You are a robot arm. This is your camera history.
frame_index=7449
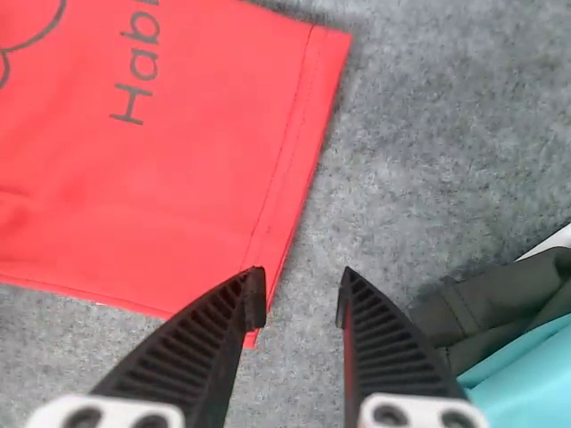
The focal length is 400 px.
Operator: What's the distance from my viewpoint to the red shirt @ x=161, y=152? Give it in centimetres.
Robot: 18.6cm
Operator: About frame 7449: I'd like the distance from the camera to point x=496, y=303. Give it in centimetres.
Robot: 19.0cm
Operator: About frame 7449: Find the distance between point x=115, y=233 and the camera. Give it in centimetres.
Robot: 19.5cm
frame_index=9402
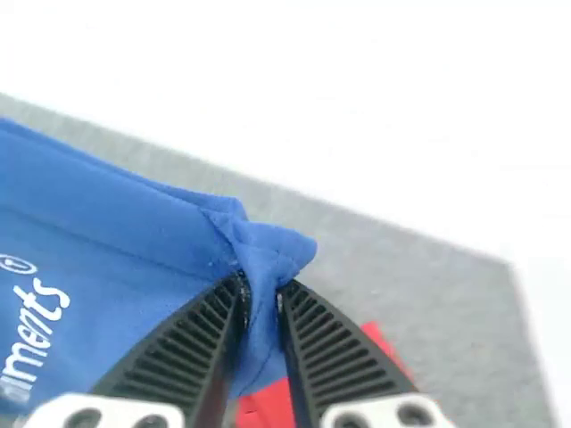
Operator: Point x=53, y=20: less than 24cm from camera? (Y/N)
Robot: N
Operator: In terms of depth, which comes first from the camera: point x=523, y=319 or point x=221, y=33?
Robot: point x=221, y=33
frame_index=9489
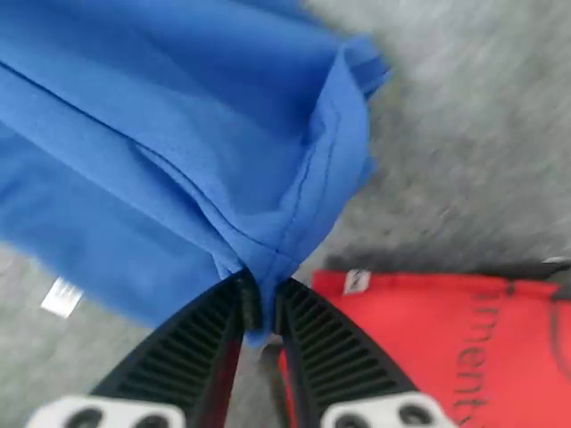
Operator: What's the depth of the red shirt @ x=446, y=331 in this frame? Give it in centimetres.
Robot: 18.1cm
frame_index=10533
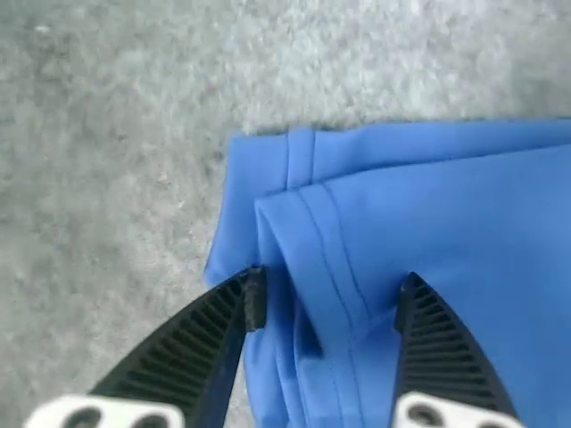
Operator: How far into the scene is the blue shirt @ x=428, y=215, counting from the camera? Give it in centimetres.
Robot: 12.9cm
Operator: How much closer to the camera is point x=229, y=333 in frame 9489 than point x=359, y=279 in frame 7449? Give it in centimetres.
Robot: 2.2cm
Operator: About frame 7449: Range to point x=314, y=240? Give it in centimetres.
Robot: 20.9cm
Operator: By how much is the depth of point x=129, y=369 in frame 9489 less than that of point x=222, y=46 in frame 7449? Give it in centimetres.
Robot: 8.9cm
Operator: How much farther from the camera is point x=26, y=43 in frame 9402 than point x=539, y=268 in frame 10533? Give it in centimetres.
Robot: 36.1cm
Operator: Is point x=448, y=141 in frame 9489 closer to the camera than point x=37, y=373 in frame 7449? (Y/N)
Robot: Y
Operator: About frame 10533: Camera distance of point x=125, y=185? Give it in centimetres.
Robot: 13.6cm
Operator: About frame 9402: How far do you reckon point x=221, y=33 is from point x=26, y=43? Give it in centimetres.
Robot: 25.2cm
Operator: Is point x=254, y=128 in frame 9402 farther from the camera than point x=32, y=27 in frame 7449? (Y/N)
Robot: Y
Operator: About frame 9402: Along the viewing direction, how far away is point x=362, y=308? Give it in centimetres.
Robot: 50.8cm
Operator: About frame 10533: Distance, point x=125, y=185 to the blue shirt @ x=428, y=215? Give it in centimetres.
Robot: 10.1cm
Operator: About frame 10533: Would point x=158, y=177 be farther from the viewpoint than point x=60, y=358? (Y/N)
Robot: N
